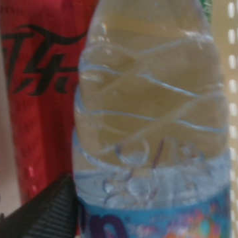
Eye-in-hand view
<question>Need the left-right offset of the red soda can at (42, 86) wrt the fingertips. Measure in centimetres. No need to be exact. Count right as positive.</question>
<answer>-6</answer>
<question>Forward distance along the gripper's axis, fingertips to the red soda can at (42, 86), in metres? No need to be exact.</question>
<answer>0.03</answer>
